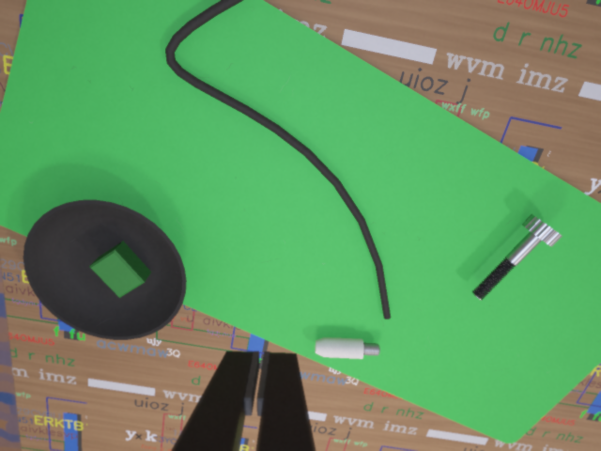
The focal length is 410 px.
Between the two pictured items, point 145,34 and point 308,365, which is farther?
point 308,365

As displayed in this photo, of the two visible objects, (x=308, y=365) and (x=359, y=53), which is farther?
(x=308, y=365)

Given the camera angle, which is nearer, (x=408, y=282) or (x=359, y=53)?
(x=359, y=53)

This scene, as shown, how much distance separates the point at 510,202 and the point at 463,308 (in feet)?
0.301

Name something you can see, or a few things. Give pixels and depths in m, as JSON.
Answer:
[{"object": "block", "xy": [120, 269], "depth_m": 0.287}, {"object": "bolt", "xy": [518, 254], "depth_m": 0.286}, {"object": "bowl", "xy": [82, 290], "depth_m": 0.312}, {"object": "plug", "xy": [346, 348], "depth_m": 0.323}]

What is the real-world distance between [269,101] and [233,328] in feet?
0.605

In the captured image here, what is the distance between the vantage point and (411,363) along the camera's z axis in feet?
1.135

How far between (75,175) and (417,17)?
247 mm

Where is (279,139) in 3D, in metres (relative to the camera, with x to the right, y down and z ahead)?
(-0.014, -0.057, 0.271)

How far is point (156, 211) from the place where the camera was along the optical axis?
11.52 inches

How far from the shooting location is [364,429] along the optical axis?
380 millimetres

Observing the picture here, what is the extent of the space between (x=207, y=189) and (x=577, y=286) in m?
0.291

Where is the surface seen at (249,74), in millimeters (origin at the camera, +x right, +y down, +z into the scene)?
(-32, -95, 255)

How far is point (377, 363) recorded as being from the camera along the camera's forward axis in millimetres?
346

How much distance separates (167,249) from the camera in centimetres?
29.1

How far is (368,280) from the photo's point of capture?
1.030 ft

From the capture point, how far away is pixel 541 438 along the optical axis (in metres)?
0.383

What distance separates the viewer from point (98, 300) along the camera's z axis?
316mm
